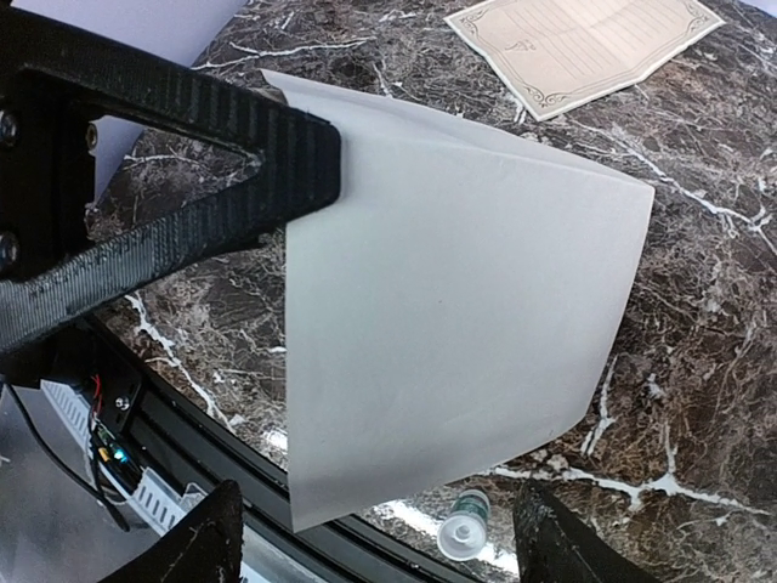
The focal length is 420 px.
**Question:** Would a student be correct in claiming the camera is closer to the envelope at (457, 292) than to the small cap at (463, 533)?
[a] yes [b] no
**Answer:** a

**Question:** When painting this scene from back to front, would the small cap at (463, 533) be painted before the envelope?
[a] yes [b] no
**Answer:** a

